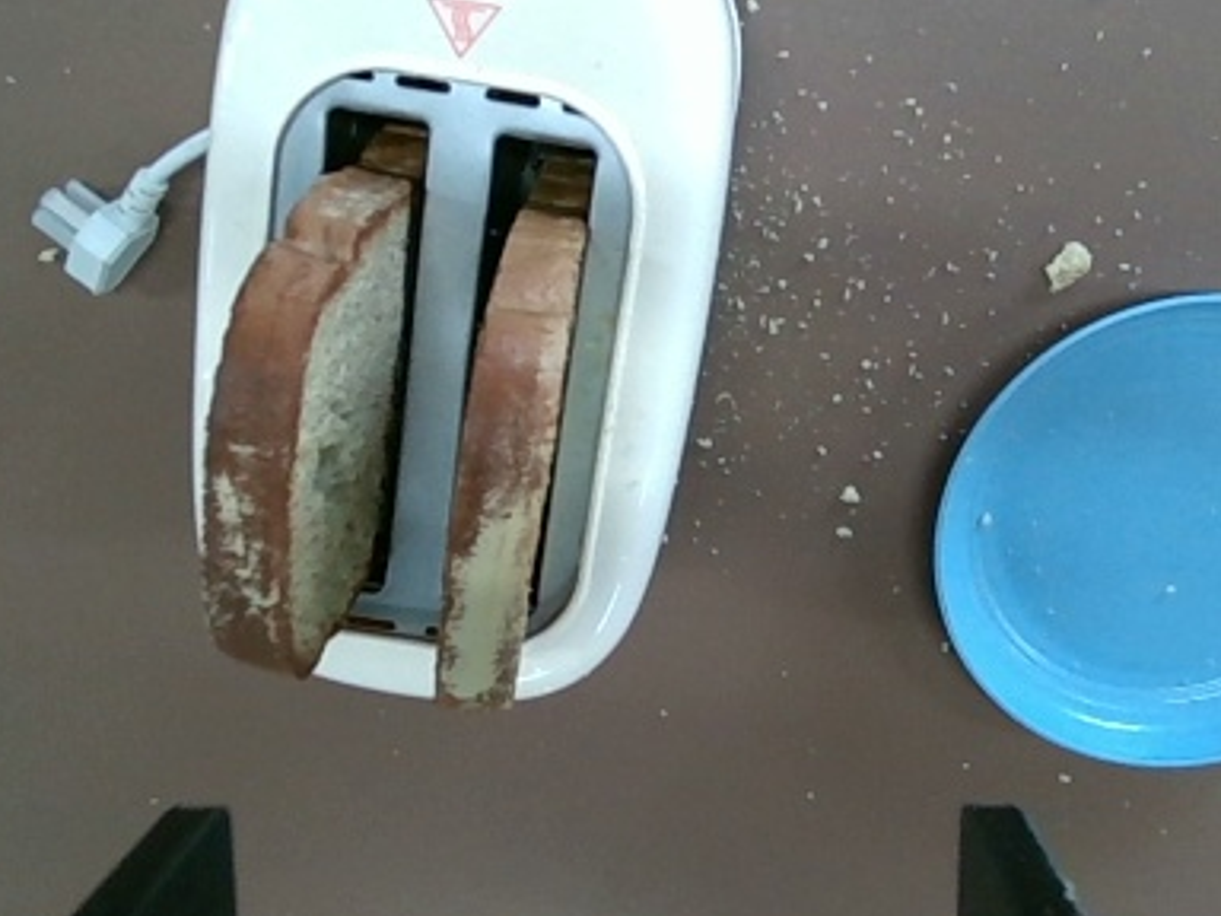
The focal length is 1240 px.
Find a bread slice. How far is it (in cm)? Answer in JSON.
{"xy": [303, 415], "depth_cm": 24.8}
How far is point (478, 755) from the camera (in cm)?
53.1
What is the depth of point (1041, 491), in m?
0.485
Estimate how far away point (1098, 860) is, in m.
0.541
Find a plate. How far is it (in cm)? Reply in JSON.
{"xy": [1193, 526], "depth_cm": 48.8}
